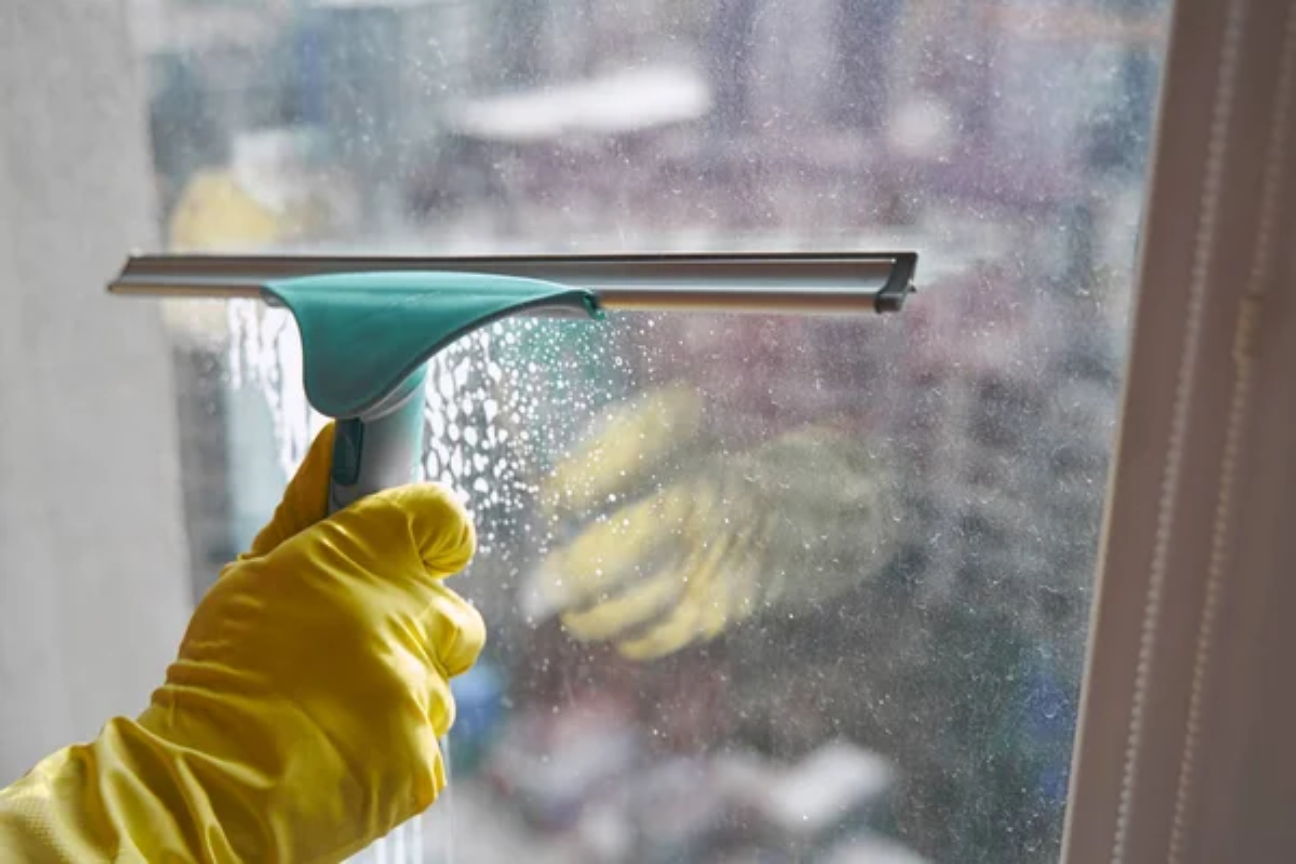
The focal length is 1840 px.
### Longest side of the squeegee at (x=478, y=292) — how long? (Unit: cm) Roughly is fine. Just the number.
28

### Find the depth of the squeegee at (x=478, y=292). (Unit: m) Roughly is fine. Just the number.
0.63

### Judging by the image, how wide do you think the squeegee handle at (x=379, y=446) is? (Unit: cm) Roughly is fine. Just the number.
3

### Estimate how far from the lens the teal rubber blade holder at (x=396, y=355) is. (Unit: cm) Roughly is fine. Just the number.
62

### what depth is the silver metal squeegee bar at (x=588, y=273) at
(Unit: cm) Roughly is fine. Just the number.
66

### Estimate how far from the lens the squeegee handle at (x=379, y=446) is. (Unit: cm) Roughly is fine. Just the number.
64

